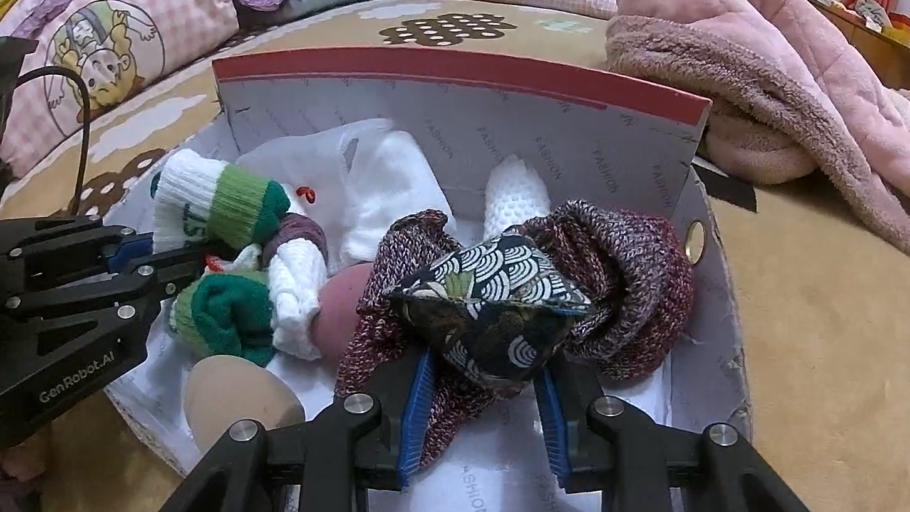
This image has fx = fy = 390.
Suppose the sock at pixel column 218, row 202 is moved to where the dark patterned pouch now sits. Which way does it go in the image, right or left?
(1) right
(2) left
1

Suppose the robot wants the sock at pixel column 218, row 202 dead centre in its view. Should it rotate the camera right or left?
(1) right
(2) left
2

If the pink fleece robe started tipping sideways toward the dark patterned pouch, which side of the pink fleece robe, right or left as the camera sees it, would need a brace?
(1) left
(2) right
1

